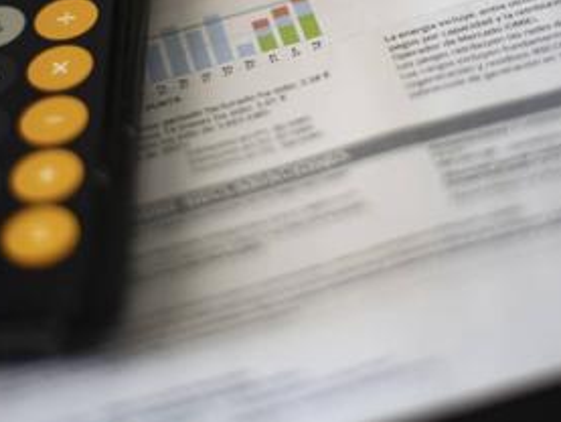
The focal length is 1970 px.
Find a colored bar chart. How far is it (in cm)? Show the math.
Location: (233, 37)
Edge pixels: (146, 61), (314, 13)
Apparent span = sqrt((314 - 146)^2 + (61 - 13)^2) = 175 px
Real span: about 4.2 cm
Distance from the camera = focal length * real span / apparent span = 1970 * 4.2 / 175 = 47.3 cm
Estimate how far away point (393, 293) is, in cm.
41.6
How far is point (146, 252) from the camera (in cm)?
42.9
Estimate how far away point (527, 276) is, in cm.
41.4
